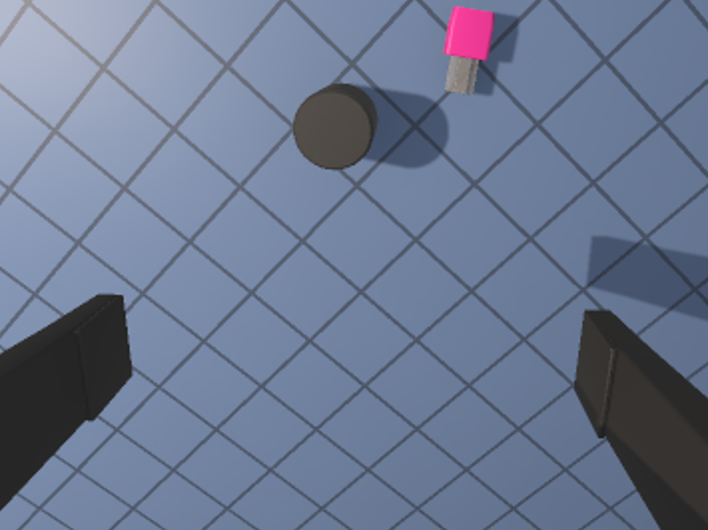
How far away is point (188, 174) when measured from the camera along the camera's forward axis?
0.262m

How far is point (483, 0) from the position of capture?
21.8cm

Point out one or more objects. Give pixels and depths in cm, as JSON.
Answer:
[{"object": "plug", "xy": [467, 46], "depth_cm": 21.4}, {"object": "cylinder", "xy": [336, 126], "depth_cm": 21.2}]

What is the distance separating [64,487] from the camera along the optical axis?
13.63 inches

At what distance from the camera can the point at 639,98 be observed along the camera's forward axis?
0.227 m

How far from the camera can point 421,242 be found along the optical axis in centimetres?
26.5

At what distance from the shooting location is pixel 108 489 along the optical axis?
0.344 metres
